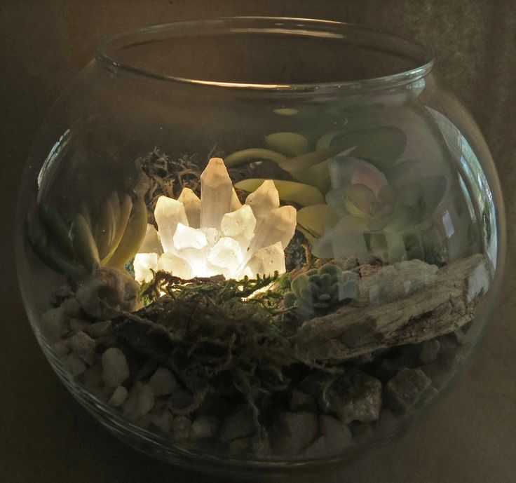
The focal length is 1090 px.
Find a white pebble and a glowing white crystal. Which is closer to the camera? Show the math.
White pebble: at (139, 401), depth ≈ 43.6 cm
Glowing white crystal: at (217, 230), depth ≈ 48.6 cm
Comparison: 43.6 < 48.6
Closer to the camera: white pebble
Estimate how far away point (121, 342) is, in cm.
43.7
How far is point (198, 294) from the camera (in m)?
0.429
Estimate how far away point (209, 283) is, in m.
0.436
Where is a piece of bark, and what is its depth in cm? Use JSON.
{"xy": [398, 316], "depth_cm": 42.9}
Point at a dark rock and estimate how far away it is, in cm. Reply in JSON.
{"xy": [346, 394], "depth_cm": 43.2}
